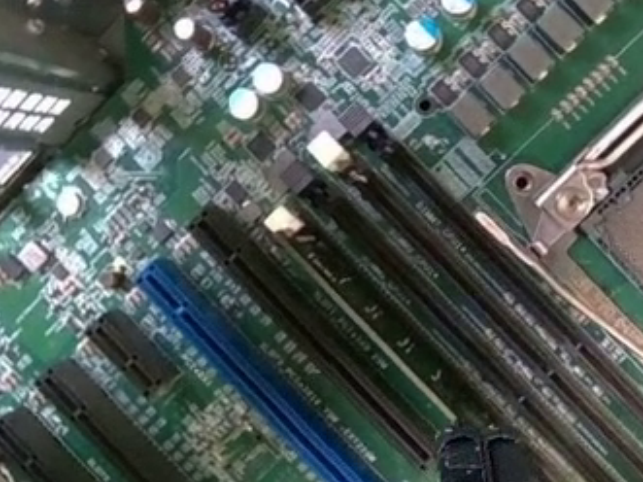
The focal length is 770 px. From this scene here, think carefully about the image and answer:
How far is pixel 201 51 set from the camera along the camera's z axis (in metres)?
0.21

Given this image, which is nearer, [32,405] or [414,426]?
[414,426]

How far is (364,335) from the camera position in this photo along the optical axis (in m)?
0.21

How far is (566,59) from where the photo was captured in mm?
190

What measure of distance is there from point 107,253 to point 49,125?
3.8 cm

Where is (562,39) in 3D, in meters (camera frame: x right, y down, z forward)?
(0.060, -0.050, 0.184)

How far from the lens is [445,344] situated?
20.1cm

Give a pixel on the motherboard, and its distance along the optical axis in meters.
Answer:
(579, 59), 0.190 meters

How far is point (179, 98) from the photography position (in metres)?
0.21

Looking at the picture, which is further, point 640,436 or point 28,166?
point 28,166

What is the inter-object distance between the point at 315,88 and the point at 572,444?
0.378 feet

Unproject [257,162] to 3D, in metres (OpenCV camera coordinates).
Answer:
(-0.017, -0.021, 0.210)

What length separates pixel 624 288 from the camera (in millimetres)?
190

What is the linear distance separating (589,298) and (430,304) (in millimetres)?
41

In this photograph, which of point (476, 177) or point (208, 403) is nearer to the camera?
point (476, 177)

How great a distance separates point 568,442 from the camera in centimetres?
19.2

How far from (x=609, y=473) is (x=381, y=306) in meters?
0.07

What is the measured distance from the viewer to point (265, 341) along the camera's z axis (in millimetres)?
213
